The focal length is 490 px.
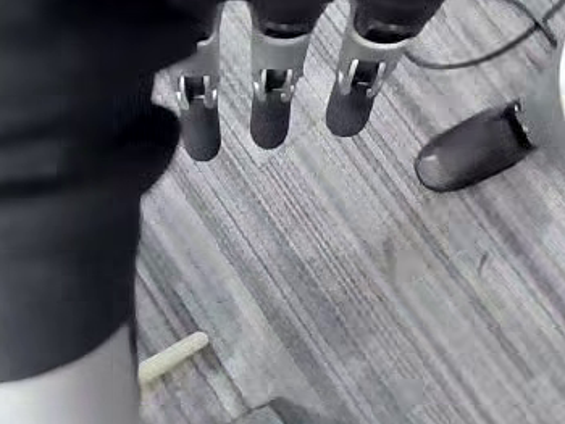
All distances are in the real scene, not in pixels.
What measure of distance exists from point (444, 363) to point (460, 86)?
331mm

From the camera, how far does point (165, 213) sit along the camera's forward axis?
0.703 m

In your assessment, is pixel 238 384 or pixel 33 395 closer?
pixel 33 395

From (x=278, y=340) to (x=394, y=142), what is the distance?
0.308m

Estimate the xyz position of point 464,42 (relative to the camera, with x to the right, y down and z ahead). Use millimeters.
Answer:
(206, -193, 557)

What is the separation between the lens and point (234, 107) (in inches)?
25.51

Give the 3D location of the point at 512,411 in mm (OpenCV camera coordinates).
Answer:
(266, 233, 589)

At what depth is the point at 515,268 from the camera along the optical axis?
57.1 cm

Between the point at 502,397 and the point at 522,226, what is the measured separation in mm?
203

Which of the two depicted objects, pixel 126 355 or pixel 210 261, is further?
pixel 210 261

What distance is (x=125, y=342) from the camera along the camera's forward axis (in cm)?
6.7

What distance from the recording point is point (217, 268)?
27.08 inches

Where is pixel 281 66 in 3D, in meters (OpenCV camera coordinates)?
(0.000, -0.045, 0.149)

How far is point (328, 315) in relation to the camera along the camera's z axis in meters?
0.646

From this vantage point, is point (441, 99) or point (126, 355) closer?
point (126, 355)

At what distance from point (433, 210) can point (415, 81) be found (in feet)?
0.509

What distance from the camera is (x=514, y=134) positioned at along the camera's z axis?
534 millimetres

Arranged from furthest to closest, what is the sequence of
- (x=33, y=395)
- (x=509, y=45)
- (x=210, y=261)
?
(x=210, y=261) > (x=509, y=45) > (x=33, y=395)

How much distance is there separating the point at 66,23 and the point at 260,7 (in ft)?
0.231

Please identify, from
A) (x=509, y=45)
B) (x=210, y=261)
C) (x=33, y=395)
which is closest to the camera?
(x=33, y=395)

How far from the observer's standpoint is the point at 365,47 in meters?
0.131

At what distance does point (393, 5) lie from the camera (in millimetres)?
102

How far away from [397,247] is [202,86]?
0.498m
